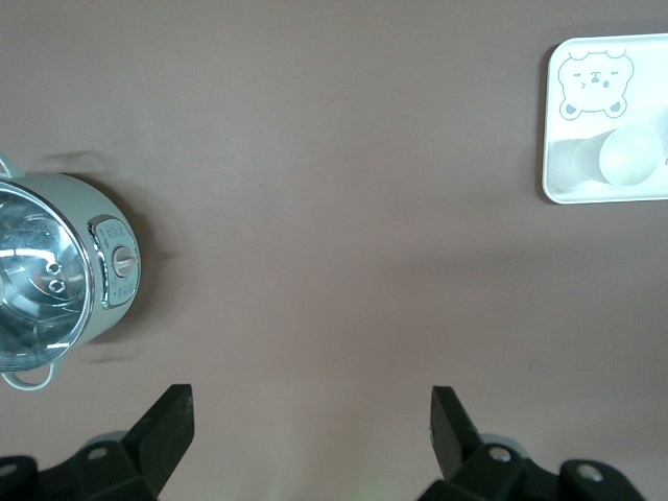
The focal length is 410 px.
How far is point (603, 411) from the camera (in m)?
0.656
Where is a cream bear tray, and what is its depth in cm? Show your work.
Position in the image: (606, 110)
Opposite edges: (605, 38), (605, 200)
Size in pixels = 200 - 38 = 162 px
Physical size ≈ 22.0 cm
Depth = focal length × physical size / size in pixels = 410 × 22.0 / 162 = 55.7 cm
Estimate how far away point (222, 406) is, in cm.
66.0
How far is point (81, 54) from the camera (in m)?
0.557
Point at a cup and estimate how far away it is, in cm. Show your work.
Position in the image: (620, 157)
Opposite edges: (616, 129), (616, 185)
Size in pixels = 185 - 129 = 56 px
Physical size ≈ 6.7 cm
Depth = focal length × physical size / size in pixels = 410 × 6.7 / 56 = 49.1 cm
